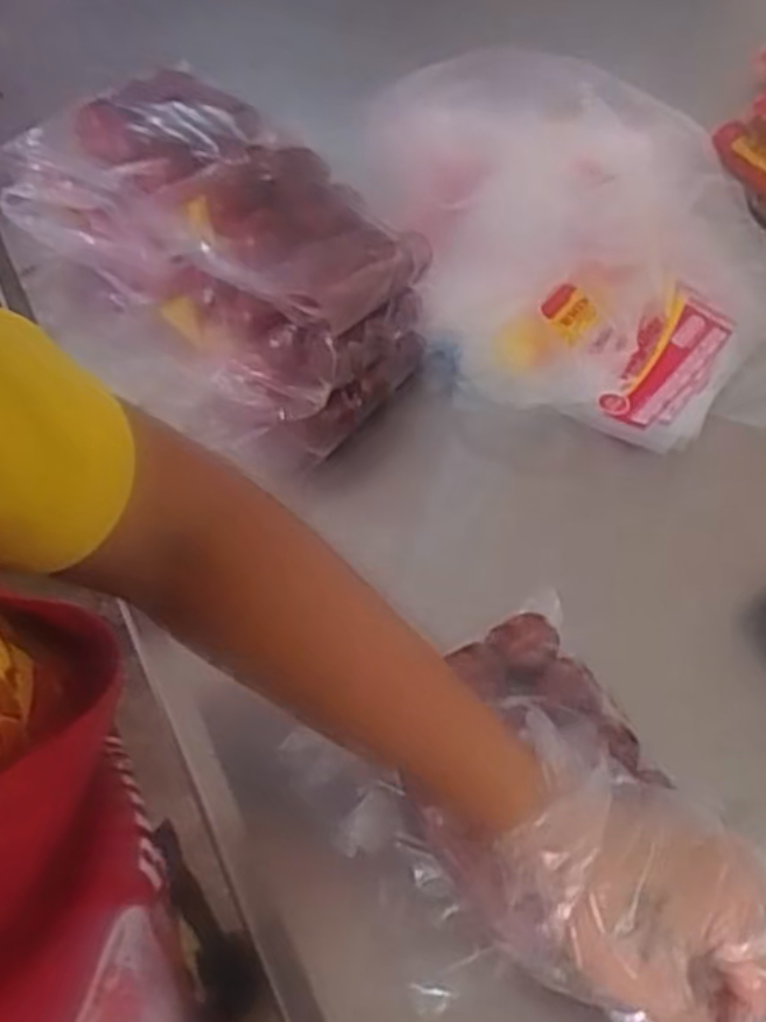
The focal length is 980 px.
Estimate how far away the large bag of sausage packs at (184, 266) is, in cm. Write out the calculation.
Edges: (43, 122), (356, 430)
Real size ≈ 28.0 cm
Size in pixels = √((356 - 43)² + (430 - 122)²) = 439 px
Distance from the camera = focal length · real size / size in pixels = 980 · 28.0 / 439 = 62.5 cm
